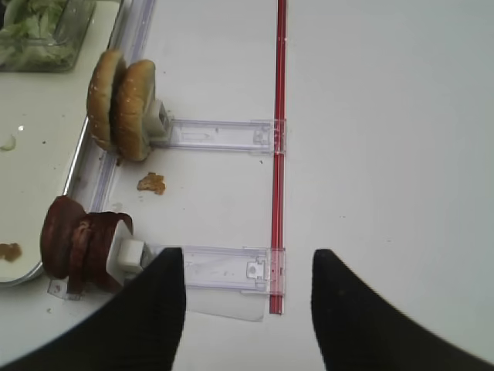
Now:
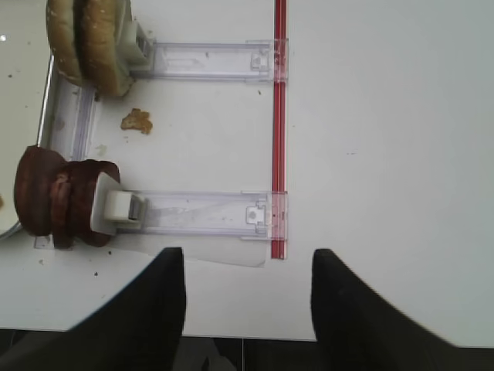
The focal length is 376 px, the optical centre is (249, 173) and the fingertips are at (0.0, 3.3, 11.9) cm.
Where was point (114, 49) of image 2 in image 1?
[141, 119]
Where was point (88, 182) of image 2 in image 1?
[107, 229]
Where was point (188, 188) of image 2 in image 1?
[194, 243]
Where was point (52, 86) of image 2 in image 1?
[81, 148]
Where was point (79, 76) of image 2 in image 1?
[108, 141]
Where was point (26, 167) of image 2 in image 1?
[54, 214]
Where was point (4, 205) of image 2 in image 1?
[21, 255]
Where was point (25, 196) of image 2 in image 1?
[50, 239]
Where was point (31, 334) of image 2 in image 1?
out of view
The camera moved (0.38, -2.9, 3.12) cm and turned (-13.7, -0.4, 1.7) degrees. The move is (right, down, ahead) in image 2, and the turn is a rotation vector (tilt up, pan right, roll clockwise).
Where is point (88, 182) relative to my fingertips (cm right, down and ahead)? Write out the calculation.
In image 1: (107, 229)
Lens distortion: small
With the camera's turn undone = (107, 229) rotated by (13.7, 0.4, -1.7) degrees = (112, 143)
Parallax in y = 143 - 182 = -39 px
Pixels from centre = 143 - 173 = -30 px
Depth = (focal length × move down - pixels from centre × move ahead) / parallax = (376 × (-2.9) - (-30) × 3.12) / (-39) = (-1090.4 - (-93.6)) / (-39) = -996.8 / (-39) = 25.6 cm
Right of the camera = (x - centre x) × depth / focal length = (88 - 249) × 25.6 / 376 = -11.0 cm
Down from the camera = (y - centre y) × depth / focal length = (182 - 173) × 25.6 / 376 = 0.6 cm
From the fingertips = (right, down, depth) - fingertips = (-11.0, 0.6, 25.6) - (0.0, 3.3, 11.9) = (-11.0, -2.7, 13.7) cm
Would the fingertips close on that exact spot? no
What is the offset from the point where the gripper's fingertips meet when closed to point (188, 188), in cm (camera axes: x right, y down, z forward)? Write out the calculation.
In image 1: (194, 243)
Lens distortion: small
With the camera's turn undone = (194, 243) rotated by (13.7, 0.4, -1.7) degrees = (198, 154)
Parallax in y = 154 - 188 = -34 px
Pixels from centre = 154 - 173 = -19 px
Depth = (focal length × move down - pixels from centre × move ahead) / parallax = (376 × (-2.9) - (-19) × 3.12) / (-34) = (-1090.4 - (-59.28)) / (-34) = -1031.12 / (-34) = 30.3 cm
Right of the camera = (x - centre x) × depth / focal length = (188 - 249) × 30.3 / 376 = -4.9 cm
Down from the camera = (y - centre y) × depth / focal length = (188 - 173) × 30.3 / 376 = 1.2 cm
From the fingertips = (right, down, depth) - fingertips = (-4.9, 1.2, 30.3) - (0.0, 3.3, 11.9) = (-4.9, -2.1, 18.4) cm
Would the fingertips close on that exact spot? no
